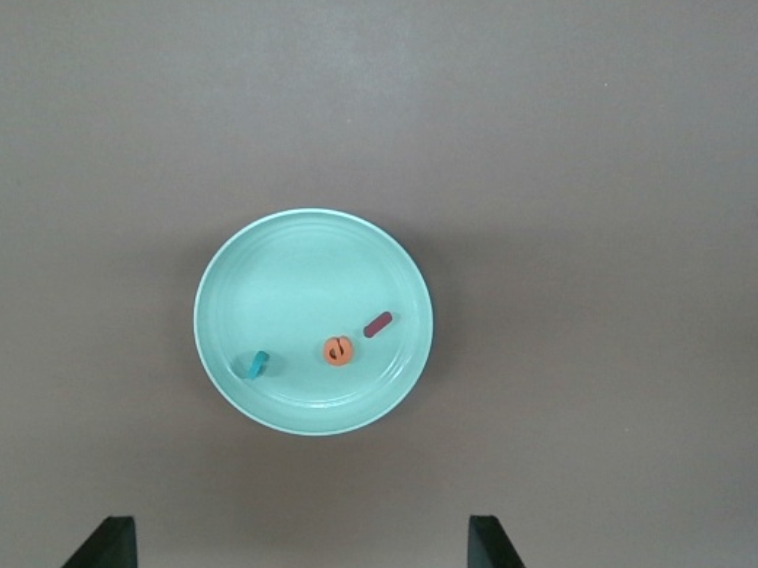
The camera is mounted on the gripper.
Prompt: Approach-axis distance from fingertips to the green plate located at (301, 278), please.
a) 18.3 cm
b) 32.0 cm
c) 55.7 cm
d) 10.5 cm
Response: b

Prompt: Shift the hand to face the green plate: how much over and up or down?
a) right by 2.3 cm, down by 6.5 cm
b) right by 2.3 cm, up by 6.5 cm
c) left by 2.3 cm, up by 6.5 cm
d) left by 2.3 cm, down by 6.5 cm
Response: c

